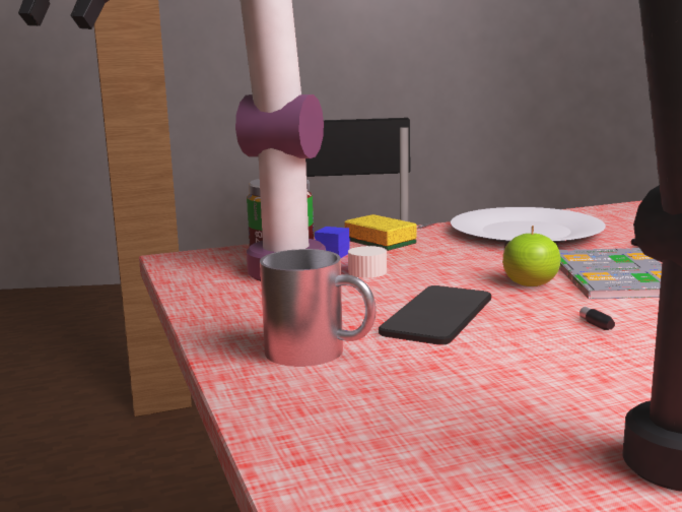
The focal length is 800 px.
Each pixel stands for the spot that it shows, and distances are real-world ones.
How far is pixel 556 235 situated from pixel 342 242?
1.042ft

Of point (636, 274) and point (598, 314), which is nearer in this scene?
point (598, 314)

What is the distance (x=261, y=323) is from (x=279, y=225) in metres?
0.172

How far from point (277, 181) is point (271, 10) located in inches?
7.69

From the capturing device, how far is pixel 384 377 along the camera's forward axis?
700mm

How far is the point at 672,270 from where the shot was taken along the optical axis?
49.9cm

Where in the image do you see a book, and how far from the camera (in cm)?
(612, 272), 94.7 cm

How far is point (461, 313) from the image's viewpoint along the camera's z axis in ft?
2.723

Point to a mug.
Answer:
(308, 307)

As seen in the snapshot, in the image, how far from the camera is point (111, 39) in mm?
2171

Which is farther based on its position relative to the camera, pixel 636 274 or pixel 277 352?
pixel 636 274

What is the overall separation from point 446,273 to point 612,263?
20.4 centimetres

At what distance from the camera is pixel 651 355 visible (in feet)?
2.402

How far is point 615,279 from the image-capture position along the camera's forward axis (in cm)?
92.0

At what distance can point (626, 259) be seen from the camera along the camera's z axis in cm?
100.0

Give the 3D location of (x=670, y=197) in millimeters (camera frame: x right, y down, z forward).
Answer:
(200, -35, 485)

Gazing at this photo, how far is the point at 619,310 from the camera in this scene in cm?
85.1

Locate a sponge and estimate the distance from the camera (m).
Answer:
(382,232), 1.109 m

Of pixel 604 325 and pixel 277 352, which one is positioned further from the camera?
pixel 604 325

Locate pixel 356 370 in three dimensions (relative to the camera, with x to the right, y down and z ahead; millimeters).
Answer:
(14, 102, 716)

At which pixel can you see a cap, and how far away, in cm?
[367, 261], 98.3 cm
